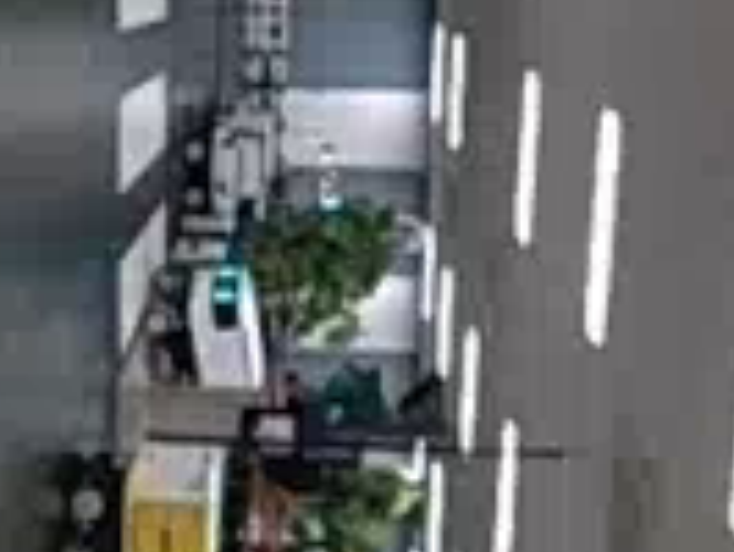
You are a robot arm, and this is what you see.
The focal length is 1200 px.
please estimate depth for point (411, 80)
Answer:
Close to 1479.3 centimetres.
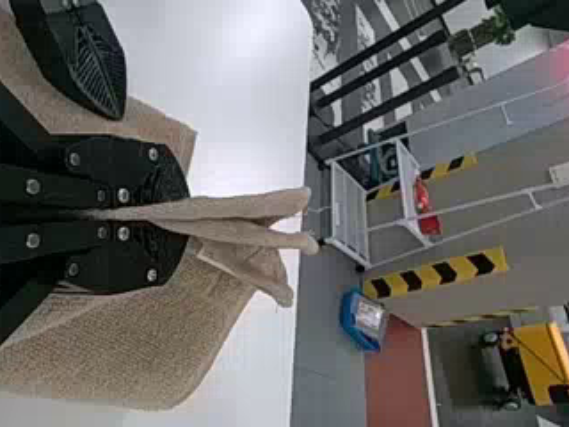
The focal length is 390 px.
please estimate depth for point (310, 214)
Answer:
Close to 209.1 centimetres.
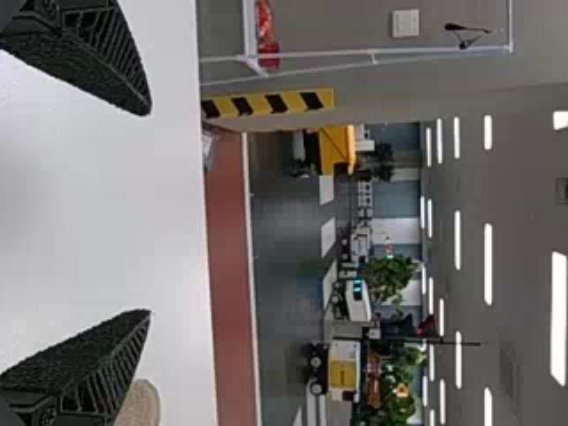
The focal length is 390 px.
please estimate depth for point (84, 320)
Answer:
Close to 28.9 centimetres.
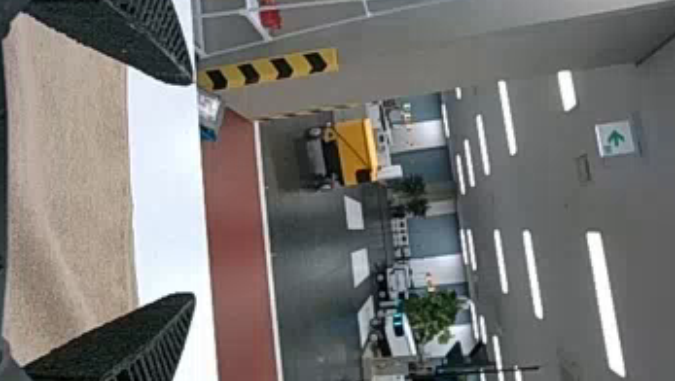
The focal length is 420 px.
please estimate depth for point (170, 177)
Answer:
Close to 55.2 centimetres.
